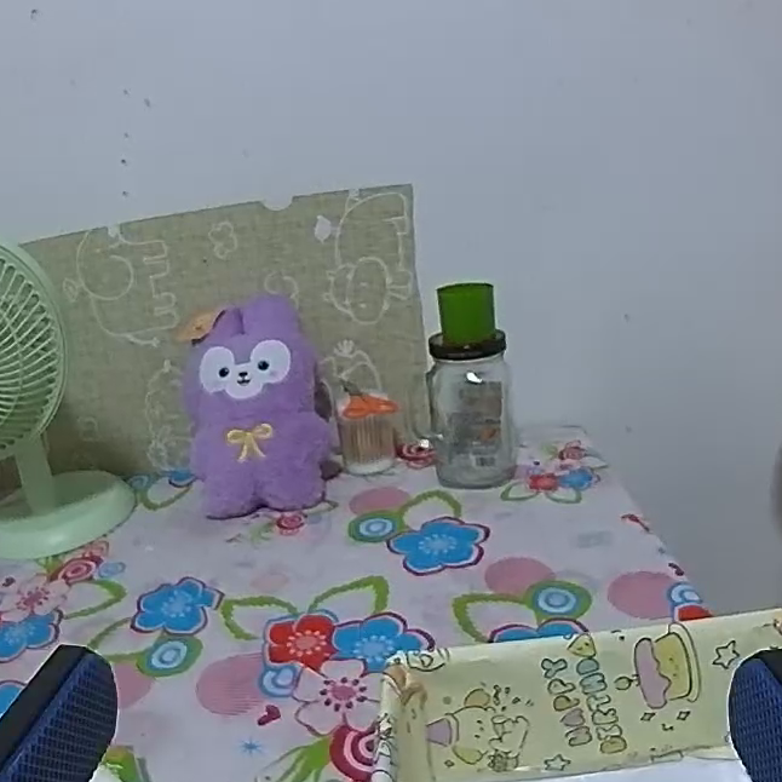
If this picture were rotated 90 degrees counterclockwise, which of the purple plush toy or the green lid would be further left?
the green lid
If the green lid and the purple plush toy were packed into a tray keeping their left-to-right order from the photo, which end would the green lid go in, left or right?
right
If you're looking at the purple plush toy in the image and want to look at the green lid next, which way do you shift your gaze, right or left?
right
Suppose the image is mirrored top-to-bottom; is the purple plush toy then positioned higher in it than the green lid?
yes
